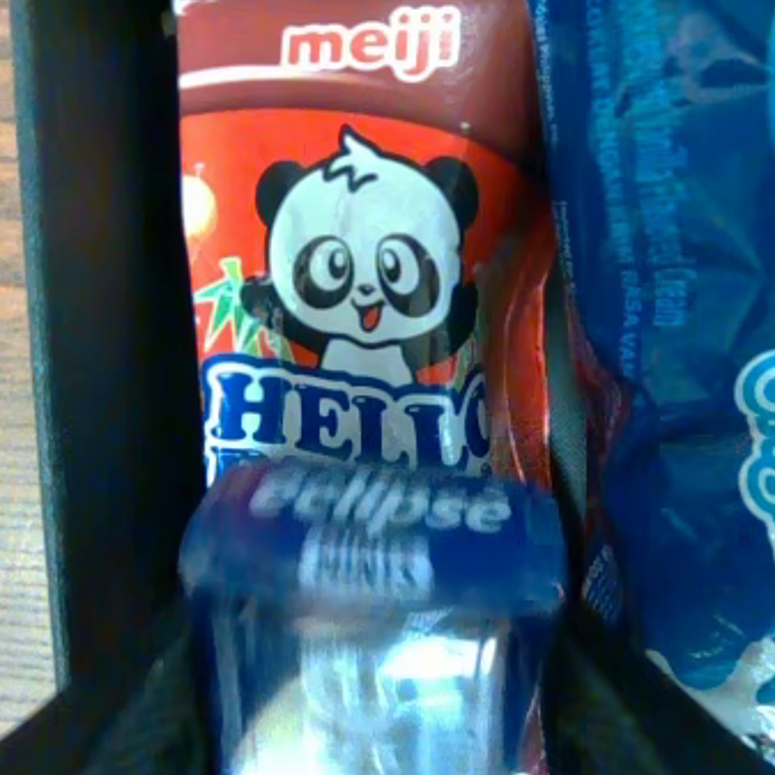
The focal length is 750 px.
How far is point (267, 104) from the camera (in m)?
0.100
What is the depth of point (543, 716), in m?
0.083
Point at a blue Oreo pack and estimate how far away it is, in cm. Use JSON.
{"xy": [746, 86], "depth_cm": 7.2}
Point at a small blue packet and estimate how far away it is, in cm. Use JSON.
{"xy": [373, 576], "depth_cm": 7.4}
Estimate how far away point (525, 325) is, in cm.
10.4
